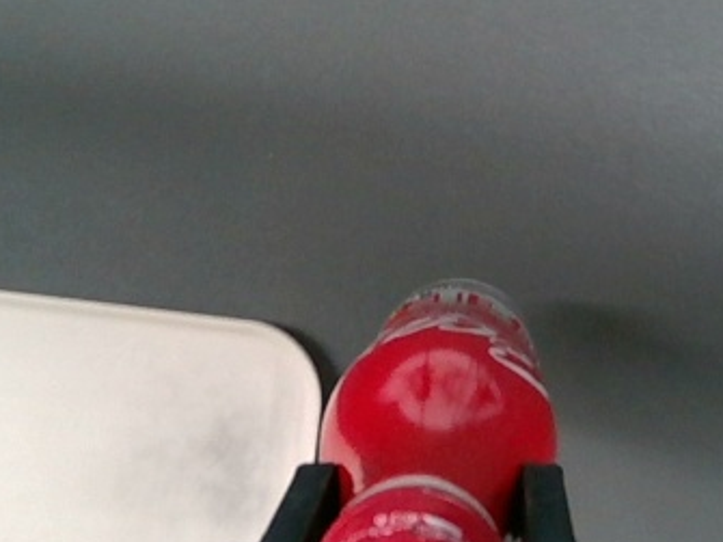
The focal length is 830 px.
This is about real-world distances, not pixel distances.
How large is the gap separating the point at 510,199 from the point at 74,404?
0.690ft

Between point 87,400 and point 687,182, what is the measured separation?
279 millimetres

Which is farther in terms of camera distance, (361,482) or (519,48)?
(519,48)

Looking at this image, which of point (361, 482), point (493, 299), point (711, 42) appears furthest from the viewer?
point (711, 42)

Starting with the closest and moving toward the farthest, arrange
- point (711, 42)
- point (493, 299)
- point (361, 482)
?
point (361, 482), point (493, 299), point (711, 42)

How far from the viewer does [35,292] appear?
1.267ft

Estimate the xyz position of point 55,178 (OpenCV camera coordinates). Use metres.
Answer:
(-0.134, -0.042, 0.384)

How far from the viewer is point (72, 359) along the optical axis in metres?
0.38

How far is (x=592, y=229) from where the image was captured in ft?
1.16

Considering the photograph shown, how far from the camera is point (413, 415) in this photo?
15.1 centimetres

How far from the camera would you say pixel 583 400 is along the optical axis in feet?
1.17

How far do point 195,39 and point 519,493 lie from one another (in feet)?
0.94

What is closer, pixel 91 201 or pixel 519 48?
pixel 519 48

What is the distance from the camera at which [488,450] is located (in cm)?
14.6

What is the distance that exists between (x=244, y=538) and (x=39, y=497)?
3.61 inches

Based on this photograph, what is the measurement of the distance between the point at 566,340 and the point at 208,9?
21.5 cm

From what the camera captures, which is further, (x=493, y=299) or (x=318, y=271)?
(x=318, y=271)

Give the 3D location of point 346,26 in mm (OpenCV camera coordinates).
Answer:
(-6, -108, 366)

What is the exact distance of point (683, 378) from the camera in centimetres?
35.0

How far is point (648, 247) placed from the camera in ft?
1.15

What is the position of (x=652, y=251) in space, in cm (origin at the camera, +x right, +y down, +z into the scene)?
(12.7, -0.8, 35.0)

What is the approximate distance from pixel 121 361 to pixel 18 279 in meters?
0.06

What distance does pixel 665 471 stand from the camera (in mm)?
352
